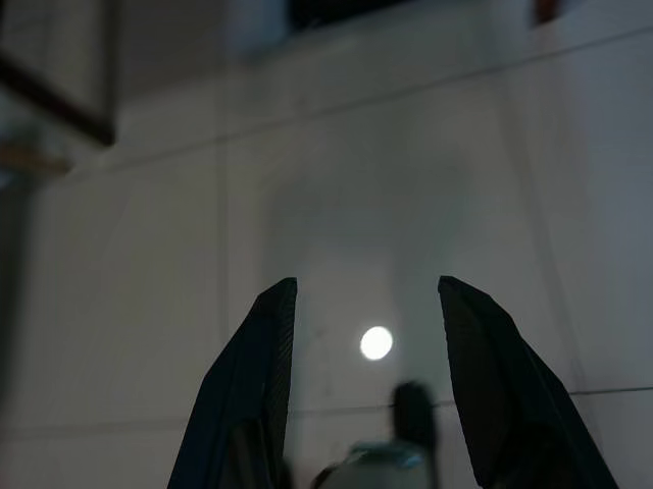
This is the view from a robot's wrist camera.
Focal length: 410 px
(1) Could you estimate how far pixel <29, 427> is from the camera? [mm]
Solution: Roughly 849 millimetres.
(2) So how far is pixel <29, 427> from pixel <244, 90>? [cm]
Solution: roughly 83.6 centimetres
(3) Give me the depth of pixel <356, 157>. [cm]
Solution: Maybe 81.1 centimetres.
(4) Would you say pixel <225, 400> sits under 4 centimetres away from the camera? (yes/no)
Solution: No
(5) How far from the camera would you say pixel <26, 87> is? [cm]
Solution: The depth is 79.9 centimetres.
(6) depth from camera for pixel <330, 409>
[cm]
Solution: It's about 67.2 centimetres away.
